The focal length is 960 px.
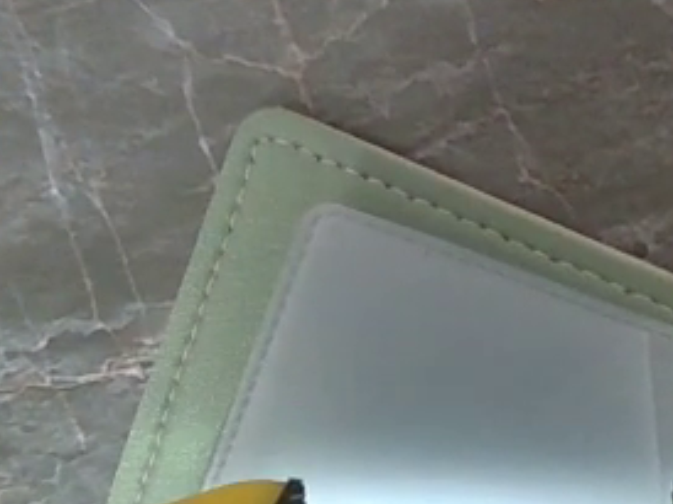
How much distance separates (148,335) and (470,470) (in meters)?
0.045

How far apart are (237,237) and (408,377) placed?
28 mm

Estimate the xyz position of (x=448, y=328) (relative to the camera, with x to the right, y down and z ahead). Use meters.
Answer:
(0.014, 0.009, 0.118)

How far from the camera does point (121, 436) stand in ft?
0.444

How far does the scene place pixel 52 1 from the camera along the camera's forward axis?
0.407 feet

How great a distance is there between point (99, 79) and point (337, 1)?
3.3 centimetres

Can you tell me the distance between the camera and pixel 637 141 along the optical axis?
0.106 metres

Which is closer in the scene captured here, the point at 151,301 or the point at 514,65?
the point at 514,65

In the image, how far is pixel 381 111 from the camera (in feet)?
0.375

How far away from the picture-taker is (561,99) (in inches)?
4.23

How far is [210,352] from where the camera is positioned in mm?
128

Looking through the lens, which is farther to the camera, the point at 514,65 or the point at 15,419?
the point at 15,419

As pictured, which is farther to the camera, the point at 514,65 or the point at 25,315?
the point at 25,315

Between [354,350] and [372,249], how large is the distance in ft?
0.043

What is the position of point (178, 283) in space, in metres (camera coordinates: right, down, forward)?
(-0.020, 0.004, 0.128)

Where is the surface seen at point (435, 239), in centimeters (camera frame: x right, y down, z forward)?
(1.2, -0.2, 11.6)

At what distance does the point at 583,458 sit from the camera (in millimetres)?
116

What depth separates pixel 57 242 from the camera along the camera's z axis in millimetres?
132

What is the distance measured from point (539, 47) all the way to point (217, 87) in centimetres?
4.0

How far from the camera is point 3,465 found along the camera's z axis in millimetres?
142

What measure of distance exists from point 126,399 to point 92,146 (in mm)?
34
